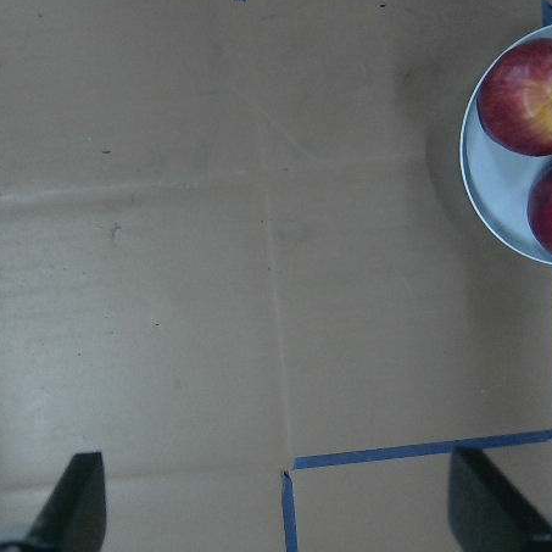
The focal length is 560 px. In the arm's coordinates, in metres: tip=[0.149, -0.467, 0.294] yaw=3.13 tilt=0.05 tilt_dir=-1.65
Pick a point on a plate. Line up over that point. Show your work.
Plate: at (498, 174)
Going straight down, the gripper lands at: (247, 315)
Error right in the image ≈ 0.198 m
Error up in the image ≈ 0.109 m
Image right, in the arm's axes = (cos(yaw), sin(yaw)) = (cos(3.13), sin(3.13)) = (-1.000, 0.012)
Image up, in the arm's axes = (-sin(yaw), cos(yaw)) = (-0.012, -1.000)
Move = error right · image right + error up · image up = 0.198 · (-1.000, 0.012) + 0.109 · (-0.012, -1.000) = (-0.199, -0.107) m
New position = tip + move = (0.149, -0.467) + (-0.199, -0.107) = (-0.050, -0.574) m
Distance to move = √((-0.199)² + (-0.107)²) = 0.226 m
Lined up to begin with (within 0.02 m)? 0.226 ≥ 0.02, so no
